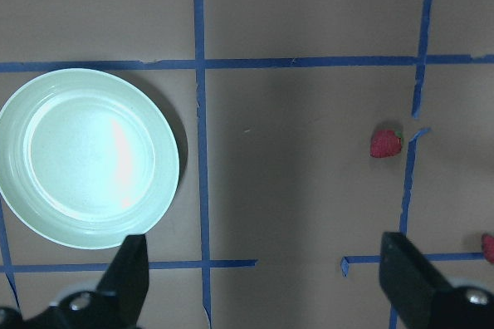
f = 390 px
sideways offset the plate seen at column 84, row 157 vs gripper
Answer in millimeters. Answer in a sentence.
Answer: The left/right displacement of the plate seen at column 84, row 157 relative to the tool tip is 187 millimeters to the left.
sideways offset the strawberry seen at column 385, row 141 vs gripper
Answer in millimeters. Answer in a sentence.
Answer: The left/right displacement of the strawberry seen at column 385, row 141 relative to the tool tip is 144 millimeters to the right.
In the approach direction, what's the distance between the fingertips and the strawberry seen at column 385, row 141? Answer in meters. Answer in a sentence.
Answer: Along the tool axis, the strawberry seen at column 385, row 141 sits beyond the tool tip by 0.265 meters.
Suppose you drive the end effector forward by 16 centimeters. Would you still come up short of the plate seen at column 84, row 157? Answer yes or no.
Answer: Yes.
